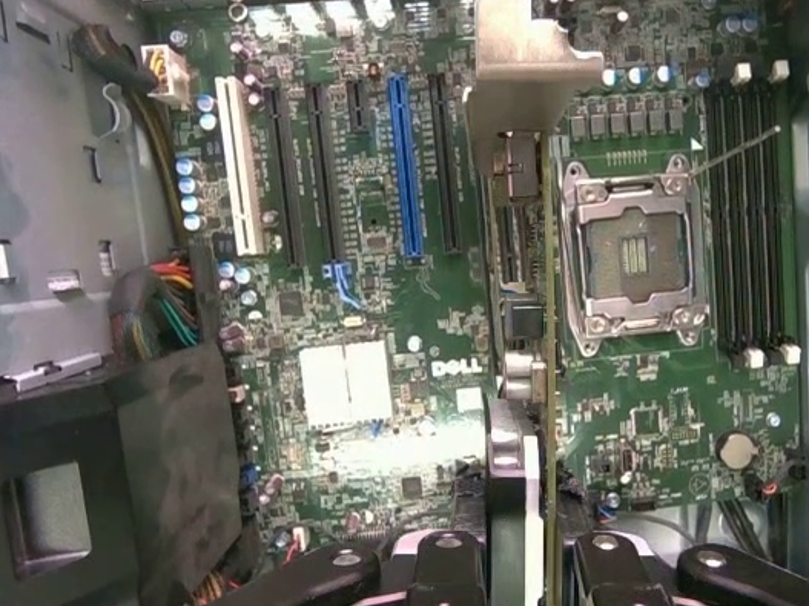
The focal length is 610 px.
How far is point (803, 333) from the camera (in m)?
0.328
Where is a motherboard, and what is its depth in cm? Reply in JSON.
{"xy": [332, 192], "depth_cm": 30.3}
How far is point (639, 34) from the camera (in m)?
0.312
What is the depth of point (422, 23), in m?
0.305
